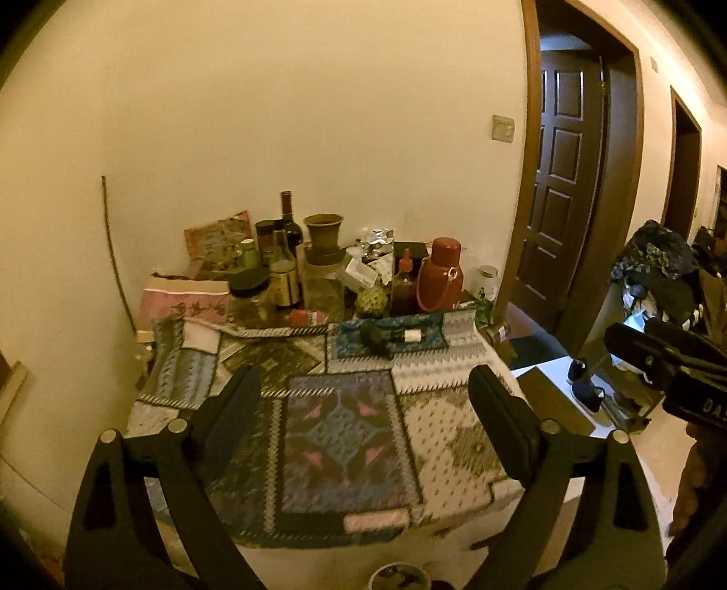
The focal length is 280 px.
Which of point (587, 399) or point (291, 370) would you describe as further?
point (587, 399)

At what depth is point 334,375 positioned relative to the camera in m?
0.508

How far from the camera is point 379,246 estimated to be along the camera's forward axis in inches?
33.05

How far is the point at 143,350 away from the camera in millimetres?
487

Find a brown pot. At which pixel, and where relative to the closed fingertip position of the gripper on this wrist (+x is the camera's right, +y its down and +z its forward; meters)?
(324,236), offset (-0.082, -0.149, 0.430)

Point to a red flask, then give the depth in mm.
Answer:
(440, 277), 573 mm

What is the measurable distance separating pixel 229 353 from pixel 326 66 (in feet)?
2.531

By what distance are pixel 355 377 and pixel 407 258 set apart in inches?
10.87

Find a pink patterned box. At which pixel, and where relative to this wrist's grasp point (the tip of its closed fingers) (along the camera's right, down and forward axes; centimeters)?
(182, 302), offset (-44.1, -1.0, 44.4)

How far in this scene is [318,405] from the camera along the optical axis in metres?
0.448

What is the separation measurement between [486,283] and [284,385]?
758 millimetres

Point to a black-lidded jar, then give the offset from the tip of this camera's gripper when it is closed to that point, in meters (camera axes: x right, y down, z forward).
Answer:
(249, 295), offset (-0.223, -0.029, 0.381)

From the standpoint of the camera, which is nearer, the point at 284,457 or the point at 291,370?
the point at 284,457

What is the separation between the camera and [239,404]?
88mm

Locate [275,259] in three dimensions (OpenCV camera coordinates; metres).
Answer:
(-0.211, -0.077, 0.636)

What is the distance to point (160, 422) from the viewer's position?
1.206 feet

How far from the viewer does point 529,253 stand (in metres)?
1.709

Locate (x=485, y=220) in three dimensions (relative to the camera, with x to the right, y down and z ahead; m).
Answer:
(0.421, -0.249, 0.884)

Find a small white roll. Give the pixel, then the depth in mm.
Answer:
(412, 336), 577 mm

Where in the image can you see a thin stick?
(112, 255)

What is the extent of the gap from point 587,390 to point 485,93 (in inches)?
59.44

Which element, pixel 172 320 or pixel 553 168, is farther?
pixel 553 168

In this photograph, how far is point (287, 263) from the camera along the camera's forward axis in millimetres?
639
